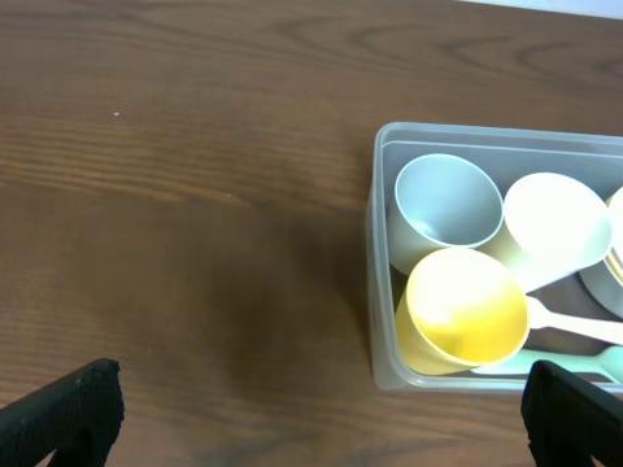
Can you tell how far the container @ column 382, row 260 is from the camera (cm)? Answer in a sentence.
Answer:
The container @ column 382, row 260 is at a depth of 25.3 cm.
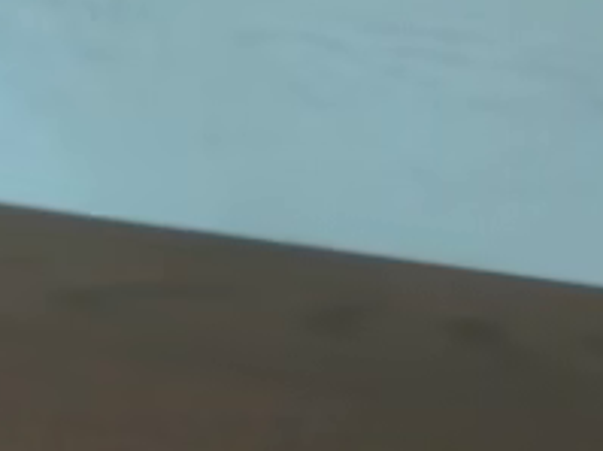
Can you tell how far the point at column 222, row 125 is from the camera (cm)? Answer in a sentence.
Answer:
The point at column 222, row 125 is at a depth of 62.0 cm.
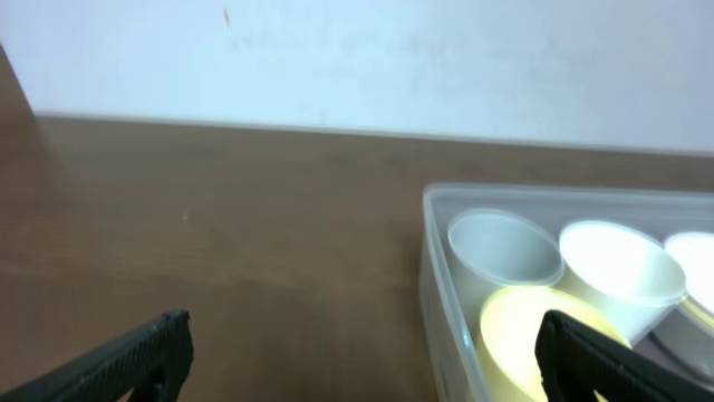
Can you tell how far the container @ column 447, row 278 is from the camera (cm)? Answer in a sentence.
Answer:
The container @ column 447, row 278 is at a depth of 20.3 cm.
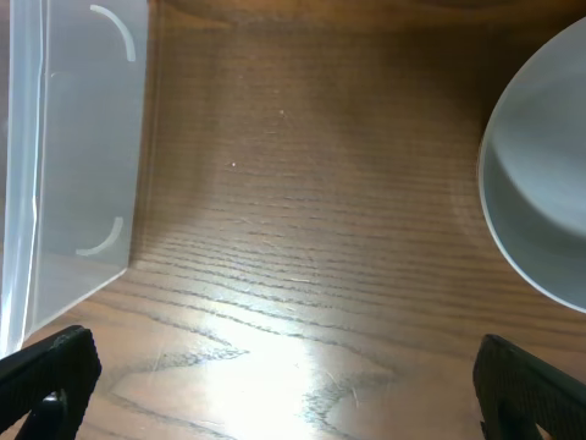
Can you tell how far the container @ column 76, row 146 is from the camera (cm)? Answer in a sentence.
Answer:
The container @ column 76, row 146 is at a depth of 23.0 cm.
